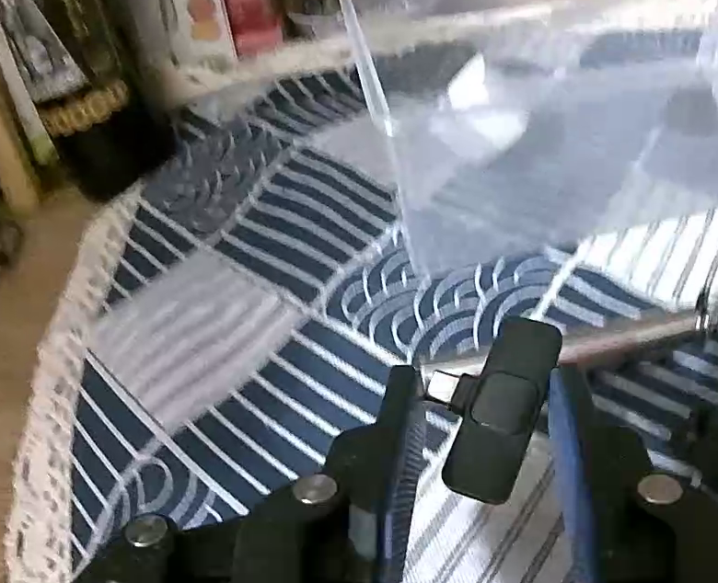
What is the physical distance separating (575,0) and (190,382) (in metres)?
0.313

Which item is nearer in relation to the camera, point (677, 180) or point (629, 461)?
point (629, 461)

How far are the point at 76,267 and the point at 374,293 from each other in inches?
6.13

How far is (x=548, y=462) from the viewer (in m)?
0.159

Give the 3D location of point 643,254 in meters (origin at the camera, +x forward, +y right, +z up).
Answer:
(0.203, 0.112, 0.014)

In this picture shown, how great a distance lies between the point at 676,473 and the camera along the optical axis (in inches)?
5.70

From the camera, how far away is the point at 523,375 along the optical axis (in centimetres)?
12.3

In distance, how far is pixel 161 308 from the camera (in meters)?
0.226

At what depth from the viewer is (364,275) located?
0.221 meters

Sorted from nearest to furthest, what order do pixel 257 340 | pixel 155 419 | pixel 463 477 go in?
pixel 463 477, pixel 155 419, pixel 257 340

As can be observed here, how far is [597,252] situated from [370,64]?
0.372 feet

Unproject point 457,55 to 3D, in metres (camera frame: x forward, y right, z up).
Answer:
(0.328, 0.058, 0.147)

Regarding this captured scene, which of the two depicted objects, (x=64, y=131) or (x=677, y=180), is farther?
(x=64, y=131)

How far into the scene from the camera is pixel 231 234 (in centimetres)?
25.2

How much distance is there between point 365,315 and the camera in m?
0.207

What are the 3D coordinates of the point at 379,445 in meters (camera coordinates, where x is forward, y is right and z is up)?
(0.096, 0.003, -0.027)

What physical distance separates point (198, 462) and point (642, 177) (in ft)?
0.616

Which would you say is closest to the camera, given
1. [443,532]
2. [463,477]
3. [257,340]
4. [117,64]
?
[463,477]

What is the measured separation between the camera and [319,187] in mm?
258

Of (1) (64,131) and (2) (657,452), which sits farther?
(1) (64,131)

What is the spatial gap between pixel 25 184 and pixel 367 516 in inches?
12.79

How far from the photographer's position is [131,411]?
0.190 meters

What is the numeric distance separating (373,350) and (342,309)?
0.075 feet
